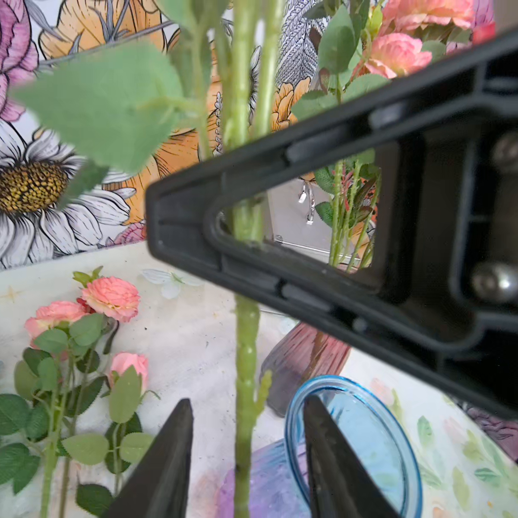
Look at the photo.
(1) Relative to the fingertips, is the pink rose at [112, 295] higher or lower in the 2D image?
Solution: In the 2D image, the pink rose at [112, 295] appears higher than the fingertips.
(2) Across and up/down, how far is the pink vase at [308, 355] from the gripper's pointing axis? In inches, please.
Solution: Aligning the claw with the pink vase at [308, 355] in gripper coordinates takes 3.0 in to the right and 8.0 in down.
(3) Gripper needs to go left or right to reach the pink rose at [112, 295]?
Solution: Left, as far as I can tell.
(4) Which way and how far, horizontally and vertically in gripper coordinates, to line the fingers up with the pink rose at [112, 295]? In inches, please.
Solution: Move the gripper 7.5 in to the left and 5.6 in down.
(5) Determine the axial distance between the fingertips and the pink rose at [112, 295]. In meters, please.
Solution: Estimated 0.267 m.
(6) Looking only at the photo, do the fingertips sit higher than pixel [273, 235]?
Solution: No.
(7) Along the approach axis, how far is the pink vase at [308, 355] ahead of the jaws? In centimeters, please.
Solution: 22.4 cm more.
